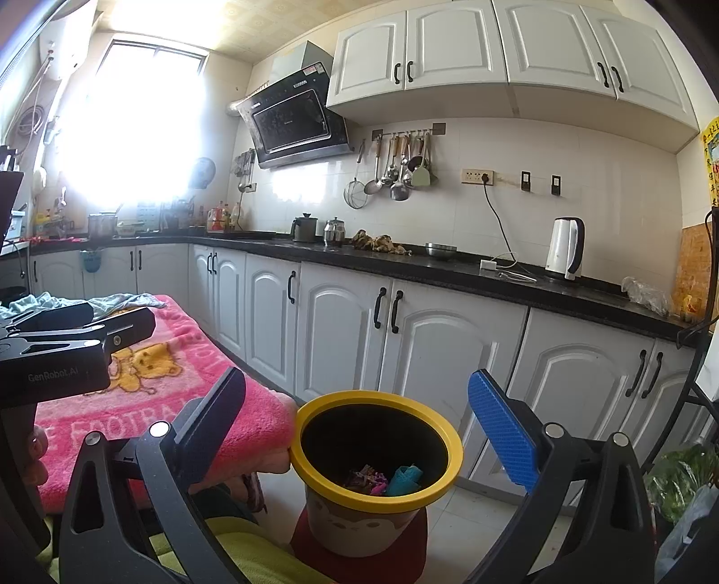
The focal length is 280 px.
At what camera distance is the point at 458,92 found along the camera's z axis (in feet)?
2.85

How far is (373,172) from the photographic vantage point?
56.25 inches

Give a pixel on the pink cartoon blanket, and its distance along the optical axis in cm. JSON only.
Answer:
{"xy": [148, 382], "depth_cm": 34.1}

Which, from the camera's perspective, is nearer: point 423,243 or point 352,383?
point 352,383

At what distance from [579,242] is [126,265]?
2356 mm

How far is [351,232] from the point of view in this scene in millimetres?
1562

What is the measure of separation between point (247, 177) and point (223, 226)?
501mm

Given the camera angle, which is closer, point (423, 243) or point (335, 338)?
point (335, 338)

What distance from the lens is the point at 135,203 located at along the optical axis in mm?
1634

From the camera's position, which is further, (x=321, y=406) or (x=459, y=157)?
(x=459, y=157)

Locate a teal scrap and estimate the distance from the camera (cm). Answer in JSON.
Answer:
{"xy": [405, 478], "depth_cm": 42.0}

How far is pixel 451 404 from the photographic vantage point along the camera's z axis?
73.1cm

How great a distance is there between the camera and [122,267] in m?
1.31

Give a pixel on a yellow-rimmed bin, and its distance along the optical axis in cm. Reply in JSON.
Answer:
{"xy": [449, 431], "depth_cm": 41.1}

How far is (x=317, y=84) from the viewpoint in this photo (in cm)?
120.2

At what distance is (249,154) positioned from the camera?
2.12 m

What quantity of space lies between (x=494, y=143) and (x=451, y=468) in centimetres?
129.8

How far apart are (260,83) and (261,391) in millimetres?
2897

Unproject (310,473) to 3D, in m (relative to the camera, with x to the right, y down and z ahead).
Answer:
(-0.059, 0.224, 0.291)

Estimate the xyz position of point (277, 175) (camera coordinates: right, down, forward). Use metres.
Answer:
(-0.605, -0.915, 1.909)
